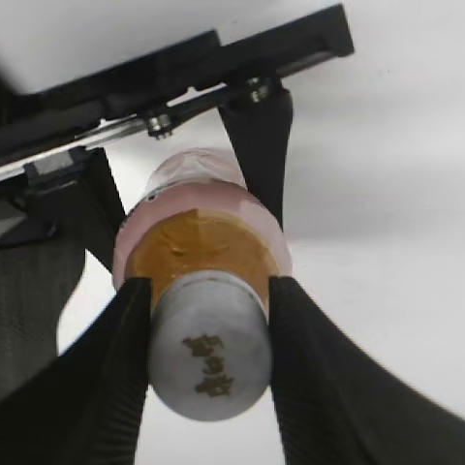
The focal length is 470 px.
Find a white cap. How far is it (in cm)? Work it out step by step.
Position in the image: (210, 354)
Edges: (210, 270), (210, 420)
Apparent size = 420 - 270 = 150 px
True size ≈ 3.5 cm
Depth = focal length * true size / apparent size = 470 * 3.5 / 150 = 11.0 cm
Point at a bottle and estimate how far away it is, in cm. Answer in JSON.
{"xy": [208, 246], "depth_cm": 14.3}
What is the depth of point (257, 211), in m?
0.158
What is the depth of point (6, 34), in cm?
8.9
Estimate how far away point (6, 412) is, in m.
0.068
